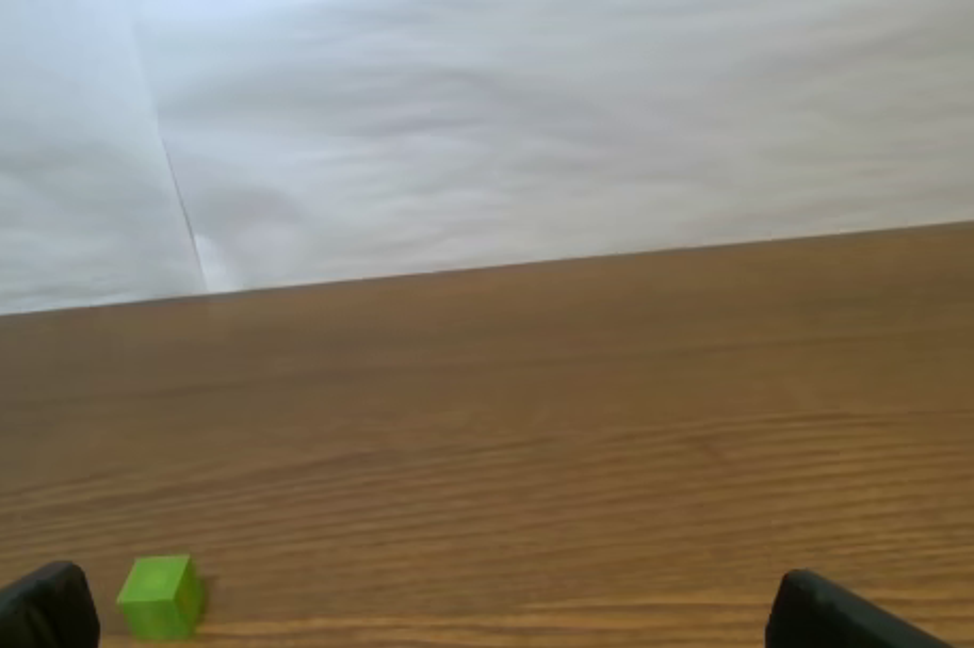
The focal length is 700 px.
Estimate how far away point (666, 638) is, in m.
0.29
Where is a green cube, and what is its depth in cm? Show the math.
Position in the image: (163, 595)
Opposite edges: (118, 596), (203, 596)
Apparent size = 203 - 118 = 85 px
True size ≈ 3.7 cm
Distance from the camera = focal length * true size / apparent size = 700 * 3.7 / 85 = 30.5 cm
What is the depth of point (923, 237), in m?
0.59
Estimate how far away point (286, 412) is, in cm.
47.3
